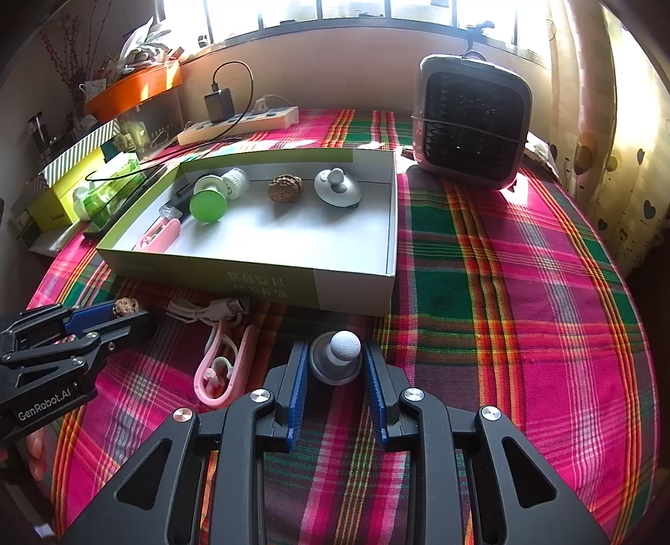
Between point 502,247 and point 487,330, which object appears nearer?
point 487,330

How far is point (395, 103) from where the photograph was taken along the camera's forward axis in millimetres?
436

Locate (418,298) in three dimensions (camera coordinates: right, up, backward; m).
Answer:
(0.051, -0.010, -0.147)

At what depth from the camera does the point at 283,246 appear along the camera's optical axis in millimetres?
181

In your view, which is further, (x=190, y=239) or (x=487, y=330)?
(x=190, y=239)

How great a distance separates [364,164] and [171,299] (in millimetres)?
193

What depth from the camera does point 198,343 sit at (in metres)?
0.136

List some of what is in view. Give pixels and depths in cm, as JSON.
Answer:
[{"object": "white ball handle", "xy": [339, 353], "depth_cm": 9.9}, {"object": "plaid cloth", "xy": [502, 294], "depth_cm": 14.4}, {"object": "small dark fan heater", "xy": [470, 122], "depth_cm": 17.6}]

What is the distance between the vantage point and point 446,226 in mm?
190

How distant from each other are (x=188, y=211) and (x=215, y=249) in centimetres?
7.4

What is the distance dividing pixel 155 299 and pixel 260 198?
12.9cm

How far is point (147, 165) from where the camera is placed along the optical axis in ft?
1.227

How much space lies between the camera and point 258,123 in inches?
14.59

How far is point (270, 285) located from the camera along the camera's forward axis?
135 mm

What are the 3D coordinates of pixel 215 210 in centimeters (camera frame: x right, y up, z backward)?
(-10.2, 6.1, -20.0)

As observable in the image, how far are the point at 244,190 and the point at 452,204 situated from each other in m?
0.194

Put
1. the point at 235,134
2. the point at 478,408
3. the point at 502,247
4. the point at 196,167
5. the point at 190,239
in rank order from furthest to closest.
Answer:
the point at 235,134, the point at 196,167, the point at 190,239, the point at 502,247, the point at 478,408

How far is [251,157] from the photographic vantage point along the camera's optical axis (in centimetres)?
22.7
